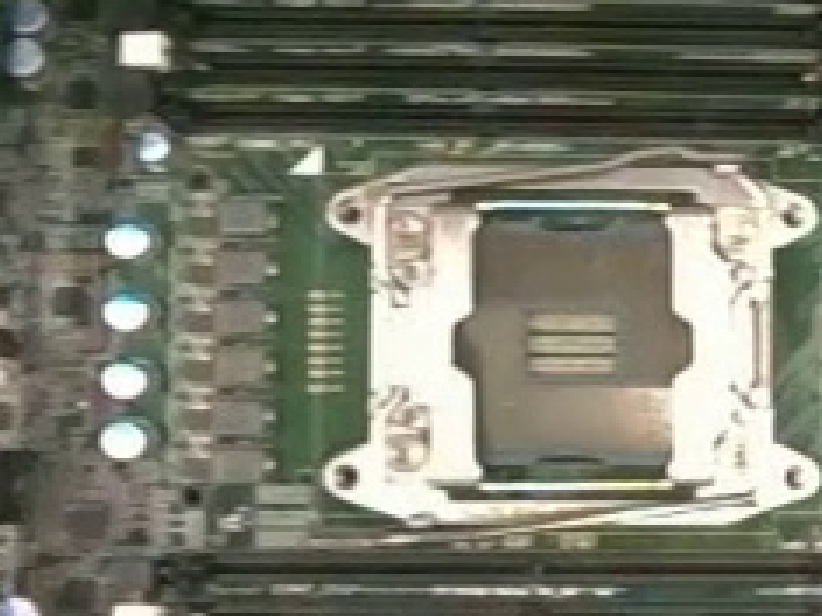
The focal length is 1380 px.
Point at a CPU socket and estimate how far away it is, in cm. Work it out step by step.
Position in the image: (564, 316)
Opposite edges: (369, 341), (767, 341)
Size in the image = 767 - 369 = 398 px
Real size ≈ 8.5 cm
Distance from the camera = focal length · real size / size in the image = 1380 · 8.5 / 398 = 29.5 cm
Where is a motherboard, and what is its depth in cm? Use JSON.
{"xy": [473, 376], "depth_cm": 29.3}
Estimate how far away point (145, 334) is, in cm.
29.2
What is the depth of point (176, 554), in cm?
28.9
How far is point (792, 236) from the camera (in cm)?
29.9
